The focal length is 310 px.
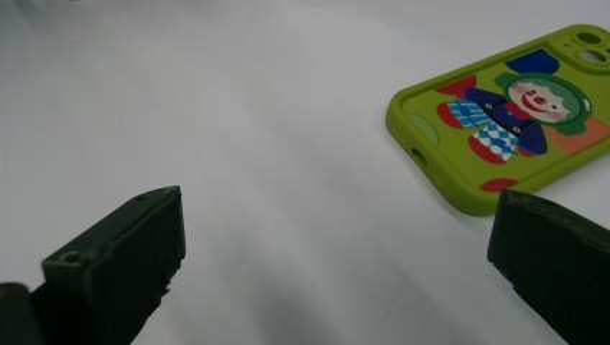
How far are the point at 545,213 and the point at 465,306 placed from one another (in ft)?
0.196

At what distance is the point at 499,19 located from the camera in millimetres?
217

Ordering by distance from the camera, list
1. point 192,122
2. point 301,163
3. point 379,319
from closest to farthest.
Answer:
point 379,319
point 301,163
point 192,122

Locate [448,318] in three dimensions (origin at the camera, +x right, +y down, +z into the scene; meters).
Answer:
(0.052, 0.053, 0.113)

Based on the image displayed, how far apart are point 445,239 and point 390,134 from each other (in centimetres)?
6.0

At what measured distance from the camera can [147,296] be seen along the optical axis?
7.0cm

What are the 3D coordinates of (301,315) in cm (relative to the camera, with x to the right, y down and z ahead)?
(-0.1, 5.4, 11.7)

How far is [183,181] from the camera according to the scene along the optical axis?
155 mm

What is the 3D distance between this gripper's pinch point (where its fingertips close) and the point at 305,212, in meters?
0.032

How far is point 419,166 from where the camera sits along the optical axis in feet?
0.491

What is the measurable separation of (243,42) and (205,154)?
0.099 meters

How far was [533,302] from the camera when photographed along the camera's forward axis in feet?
0.244

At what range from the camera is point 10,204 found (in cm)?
15.3

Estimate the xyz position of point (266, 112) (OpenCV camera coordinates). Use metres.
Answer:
(-0.022, -0.034, 0.178)

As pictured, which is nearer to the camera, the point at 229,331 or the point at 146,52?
the point at 229,331

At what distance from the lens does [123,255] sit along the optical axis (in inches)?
2.43

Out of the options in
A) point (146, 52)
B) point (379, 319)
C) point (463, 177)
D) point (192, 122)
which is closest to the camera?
point (379, 319)

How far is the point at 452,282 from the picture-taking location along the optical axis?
12.0cm

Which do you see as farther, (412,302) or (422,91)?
(422,91)

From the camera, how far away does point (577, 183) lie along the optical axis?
0.459 ft

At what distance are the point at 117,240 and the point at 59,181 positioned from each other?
13.3 centimetres

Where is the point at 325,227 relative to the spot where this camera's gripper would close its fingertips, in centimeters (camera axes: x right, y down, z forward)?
(0.0, 1.8, 2.4)

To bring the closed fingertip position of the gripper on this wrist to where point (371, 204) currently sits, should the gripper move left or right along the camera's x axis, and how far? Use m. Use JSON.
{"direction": "right", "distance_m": 0.021}

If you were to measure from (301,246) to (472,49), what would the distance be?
0.170 meters

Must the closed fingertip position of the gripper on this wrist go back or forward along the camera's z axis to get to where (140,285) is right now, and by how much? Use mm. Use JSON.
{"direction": "back", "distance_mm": 45}

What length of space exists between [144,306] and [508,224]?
0.090 metres

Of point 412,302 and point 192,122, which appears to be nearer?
point 412,302
